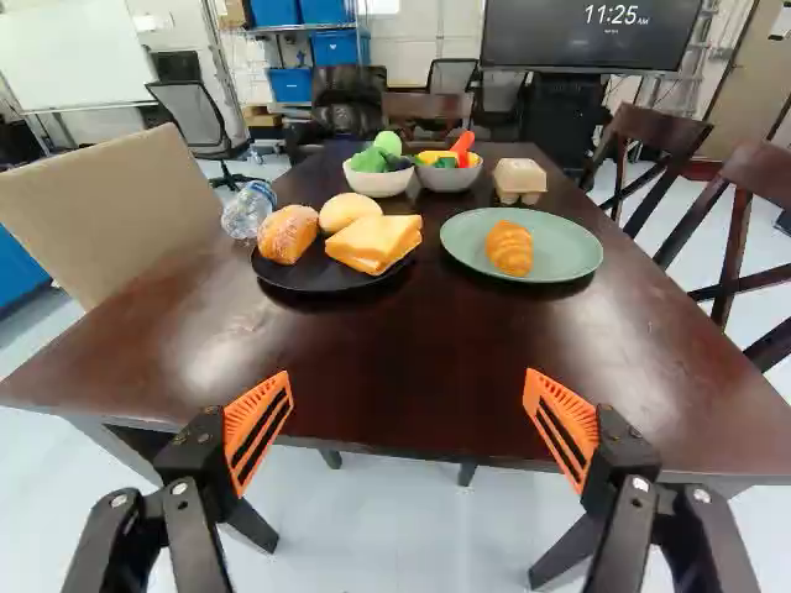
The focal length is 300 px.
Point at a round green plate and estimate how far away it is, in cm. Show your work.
Location: (566, 252)
Opposite edges: (440, 237), (602, 253)
Size in the image = sqrt((602 - 440)**2 + (253 - 237)**2) = 163 px
Real size ~ 25.1 cm
Distance = focal length * real size / size in the image = 300 * 25.1 / 163 = 46.2 cm
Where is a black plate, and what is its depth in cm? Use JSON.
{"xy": [317, 272], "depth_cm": 43.4}
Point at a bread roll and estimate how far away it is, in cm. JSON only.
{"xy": [289, 229], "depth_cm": 43.7}
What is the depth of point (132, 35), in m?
3.03
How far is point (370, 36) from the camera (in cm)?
292.8
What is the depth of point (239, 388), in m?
0.28
